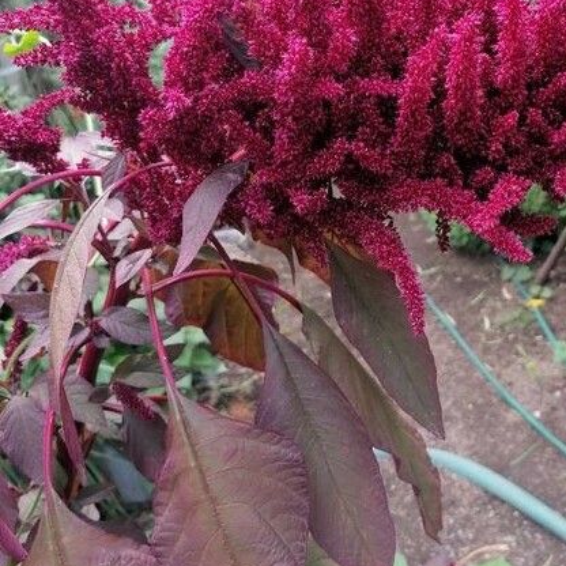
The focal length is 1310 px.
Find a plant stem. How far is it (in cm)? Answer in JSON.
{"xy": [231, 276], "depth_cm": 81.4}
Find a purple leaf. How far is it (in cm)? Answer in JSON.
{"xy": [331, 464], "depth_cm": 78.1}
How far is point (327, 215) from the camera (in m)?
0.744
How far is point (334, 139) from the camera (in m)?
0.731
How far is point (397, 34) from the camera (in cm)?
73.3
